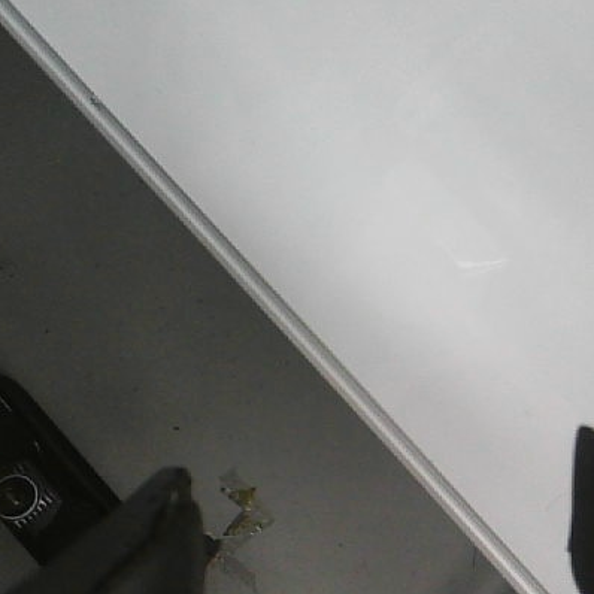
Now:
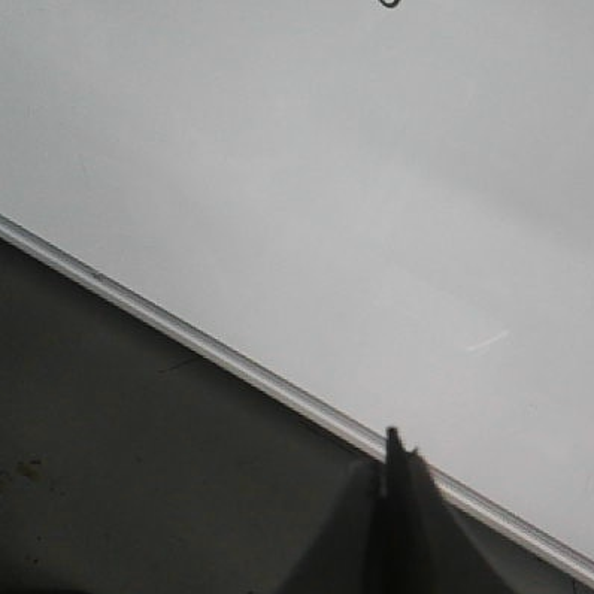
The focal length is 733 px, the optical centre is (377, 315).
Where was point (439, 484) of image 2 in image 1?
[399, 444]
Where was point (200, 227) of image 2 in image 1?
[224, 92]
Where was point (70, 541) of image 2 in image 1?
[9, 325]
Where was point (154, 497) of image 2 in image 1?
[104, 308]
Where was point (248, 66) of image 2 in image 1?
out of view
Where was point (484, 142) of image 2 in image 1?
[585, 122]
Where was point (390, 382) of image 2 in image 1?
[382, 332]
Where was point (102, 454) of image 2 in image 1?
[61, 248]
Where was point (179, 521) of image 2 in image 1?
[123, 339]
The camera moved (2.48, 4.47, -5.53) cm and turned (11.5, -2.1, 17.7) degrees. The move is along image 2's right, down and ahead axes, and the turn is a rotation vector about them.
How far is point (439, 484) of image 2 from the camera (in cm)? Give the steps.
Same point in image 1: (399, 444)
Lens distortion: small
With the camera's turn undone = (399, 444) rotated by (-11.5, 2.1, -17.7) degrees = (492, 583)
Disparity in y = 583 − 484 = 99 px
Pixels from centre = 583 − 315 = 268 px
Depth = (focal length × move down − pixels from centre × move ahead) / disparity = (733 × 4.47 − 268 × (-5.53)) / 99 = (3276.51 − (-1482.04)) / 99 = 4758.55 / 99 = 48.1 cm
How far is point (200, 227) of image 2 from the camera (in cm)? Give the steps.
Same point in image 1: (224, 92)
Lens distortion: small
With the camera's turn undone = (224, 92) rotated by (-11.5, 2.1, -17.7) degrees = (220, 294)
Disparity in y = 294 − 227 = 67 px
Pixels from centre = 294 − 315 = -21 px
Depth = (focal length × move down − pixels from centre × move ahead) / disparity = (733 × 4.47 − (-21) × (-5.53)) / 67 = (3276.51 − 116.13) / 67 = 3160.38 / 67 = 47.2 cm
